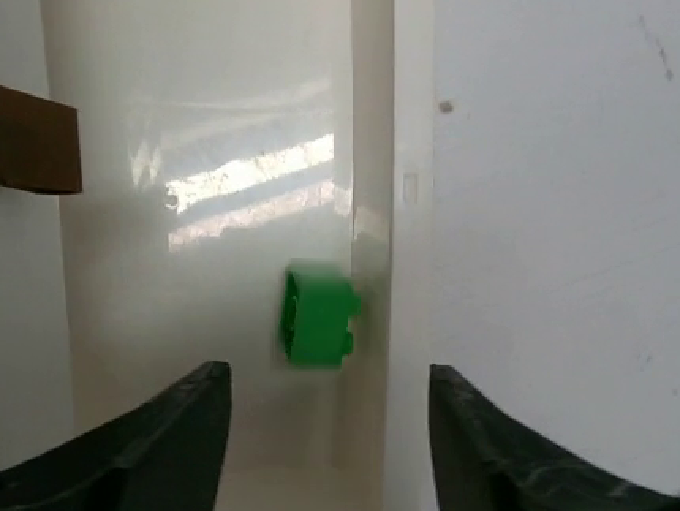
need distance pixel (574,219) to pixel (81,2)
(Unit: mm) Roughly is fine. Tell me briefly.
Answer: Somewhere around 230 mm.
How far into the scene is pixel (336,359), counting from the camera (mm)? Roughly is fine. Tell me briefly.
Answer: About 241 mm.
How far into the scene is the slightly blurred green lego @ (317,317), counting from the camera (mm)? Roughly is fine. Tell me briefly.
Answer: About 240 mm from the camera.
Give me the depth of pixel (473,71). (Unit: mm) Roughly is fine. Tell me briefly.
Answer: 282 mm or so.
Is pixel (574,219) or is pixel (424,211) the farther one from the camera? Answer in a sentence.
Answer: Pixel (574,219), it's more distant.
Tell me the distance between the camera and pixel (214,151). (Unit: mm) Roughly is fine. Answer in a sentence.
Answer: That's 263 mm.
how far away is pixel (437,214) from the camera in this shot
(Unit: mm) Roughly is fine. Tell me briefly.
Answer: Maybe 280 mm.
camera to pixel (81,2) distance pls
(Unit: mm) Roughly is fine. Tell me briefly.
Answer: Estimated at 254 mm.
